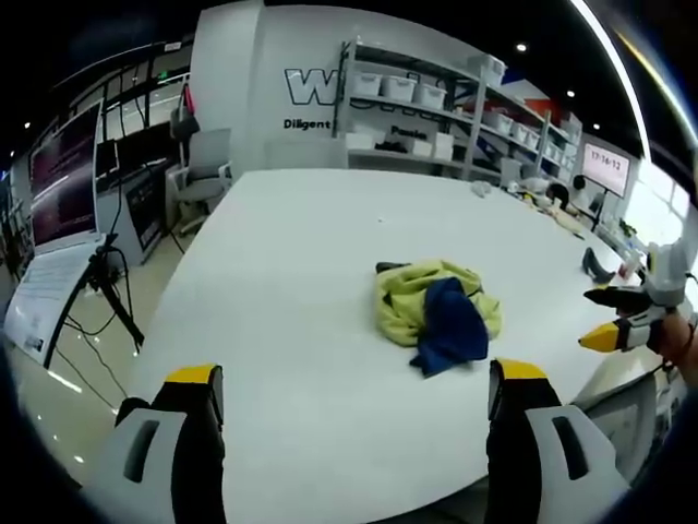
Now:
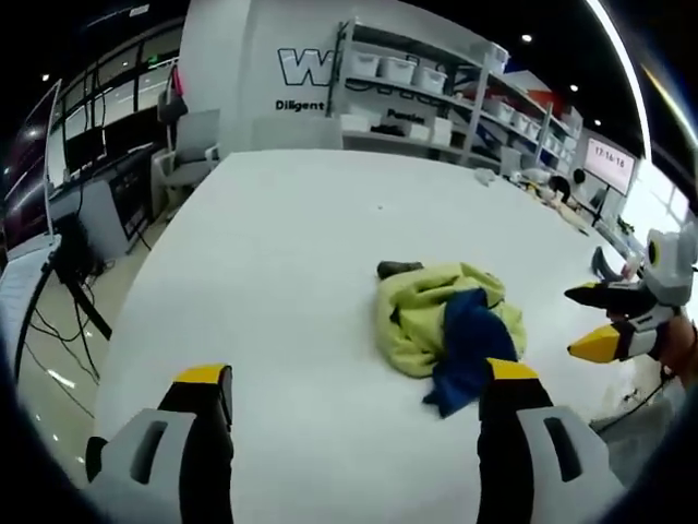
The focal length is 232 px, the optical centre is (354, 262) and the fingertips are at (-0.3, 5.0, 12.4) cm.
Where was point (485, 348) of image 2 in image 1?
[461, 326]
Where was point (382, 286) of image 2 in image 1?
[377, 278]
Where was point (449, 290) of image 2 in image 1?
[429, 279]
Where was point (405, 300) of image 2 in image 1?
[394, 287]
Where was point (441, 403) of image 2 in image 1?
[424, 365]
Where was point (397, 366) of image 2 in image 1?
[389, 336]
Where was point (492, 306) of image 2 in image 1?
[469, 294]
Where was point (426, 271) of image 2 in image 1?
[412, 266]
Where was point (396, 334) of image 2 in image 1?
[389, 312]
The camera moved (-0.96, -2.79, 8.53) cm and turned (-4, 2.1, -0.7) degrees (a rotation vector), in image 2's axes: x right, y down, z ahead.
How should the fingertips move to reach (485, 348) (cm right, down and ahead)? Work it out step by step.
Same point in image 1: (461, 326)
Lens distortion: too large to triangulate
Estimated depth ≈ 20.4 cm
Right of the camera ≈ 13.9 cm
Down from the camera ≈ 9.1 cm
Offset = (right, down, depth) - fingertips = (13.9, 9.1, 20.4) - (-0.3, 5.0, 12.4) = (14.2, 4.1, 8.0) cm
Would the fingertips close on that exact spot? no
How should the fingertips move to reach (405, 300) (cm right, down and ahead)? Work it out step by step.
Same point in image 1: (394, 287)
Lens distortion: small
Without the rotation = (394, 287) rotated by (4, -2.1, 0.7) degrees = (385, 271)
Shift in y = 271 - 300 = -29 px
Pixels from centre = 271 - 262 = 9 px
Depth = (focal length * move down - pixels from centre * move ahead) / shift = (232 * (-2.79) - 9 * 8.53) / (-29) = (-647.28 - 76.77) / (-29) = -724.05 / (-29) = 25.0 cm
Right of the camera ≈ 5.6 cm
Down from the camera ≈ 4.3 cm
Offset = (right, down, depth) - fingertips = (5.6, 4.3, 25.0) - (-0.3, 5.0, 12.4) = (5.9, -0.7, 12.6) cm
Would the fingertips close on that exact spot? no
